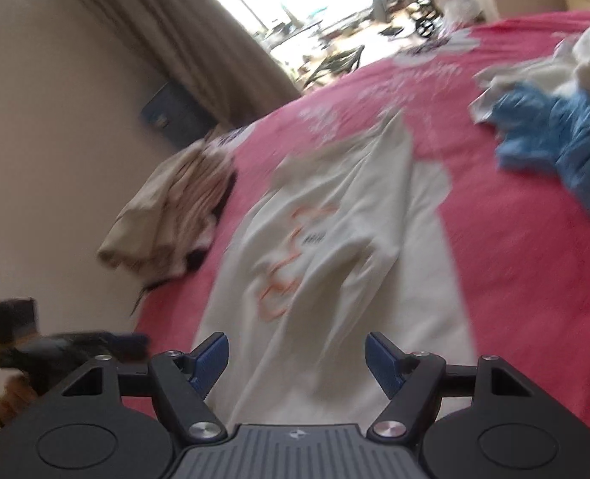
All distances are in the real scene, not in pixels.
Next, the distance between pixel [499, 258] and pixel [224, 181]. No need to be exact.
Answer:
21 inches
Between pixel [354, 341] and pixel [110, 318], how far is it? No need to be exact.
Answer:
50 inches
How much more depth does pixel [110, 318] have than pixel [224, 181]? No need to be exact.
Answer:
21 inches
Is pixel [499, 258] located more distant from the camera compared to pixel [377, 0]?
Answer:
no
